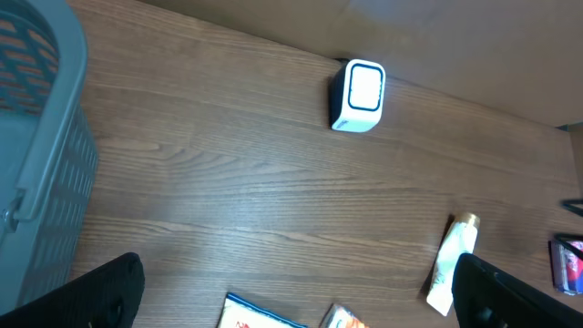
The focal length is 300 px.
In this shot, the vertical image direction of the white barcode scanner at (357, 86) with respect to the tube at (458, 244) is up.
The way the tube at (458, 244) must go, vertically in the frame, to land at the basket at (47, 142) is up.
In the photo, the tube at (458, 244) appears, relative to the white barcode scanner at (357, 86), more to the right.
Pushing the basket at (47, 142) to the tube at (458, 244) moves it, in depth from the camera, farther
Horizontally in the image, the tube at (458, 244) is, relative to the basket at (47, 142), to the right.
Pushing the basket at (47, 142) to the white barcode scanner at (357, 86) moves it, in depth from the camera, farther
